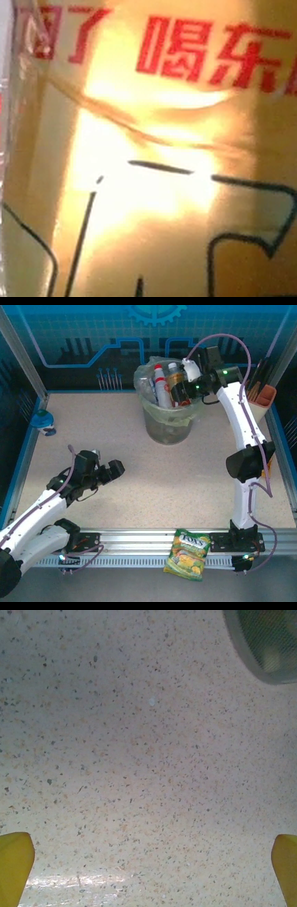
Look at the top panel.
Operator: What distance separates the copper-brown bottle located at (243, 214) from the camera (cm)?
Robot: 6.3
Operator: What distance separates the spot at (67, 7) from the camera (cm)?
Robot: 6.9
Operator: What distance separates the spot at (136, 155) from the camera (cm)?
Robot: 6.6
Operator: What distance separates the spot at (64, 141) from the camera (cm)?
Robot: 7.0
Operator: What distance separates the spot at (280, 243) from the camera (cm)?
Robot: 6.3
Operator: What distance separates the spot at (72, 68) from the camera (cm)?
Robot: 6.9
